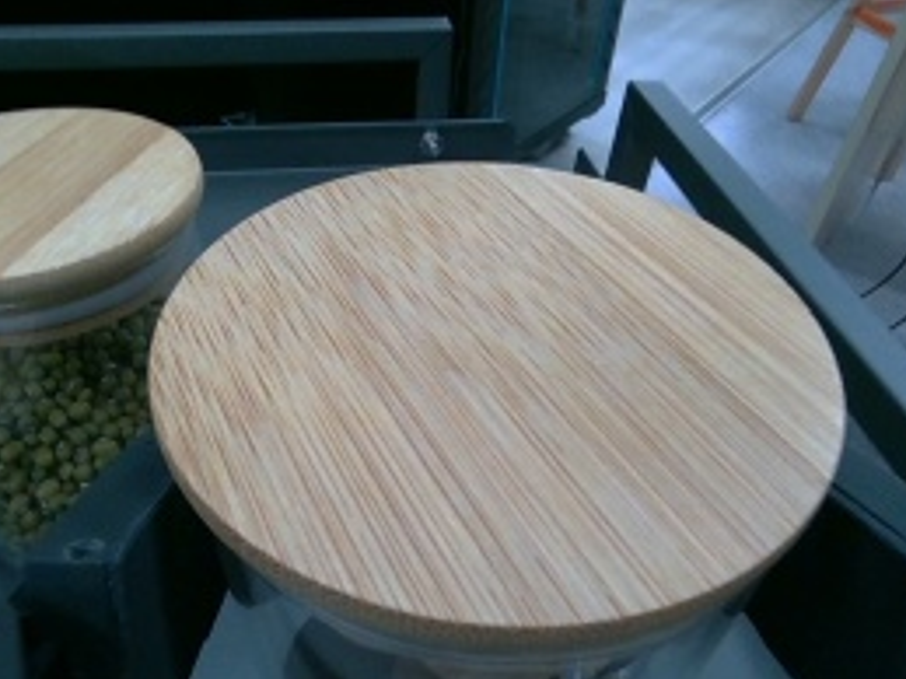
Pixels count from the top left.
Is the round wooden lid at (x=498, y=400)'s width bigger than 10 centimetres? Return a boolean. false
